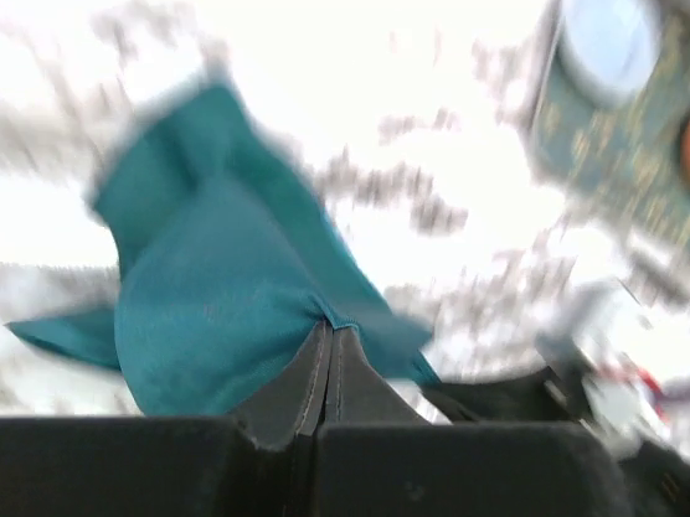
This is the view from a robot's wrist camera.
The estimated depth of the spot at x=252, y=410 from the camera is 80 mm.
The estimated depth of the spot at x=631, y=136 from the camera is 563 mm.
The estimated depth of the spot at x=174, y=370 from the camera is 174 mm.
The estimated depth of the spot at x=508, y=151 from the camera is 497 mm.
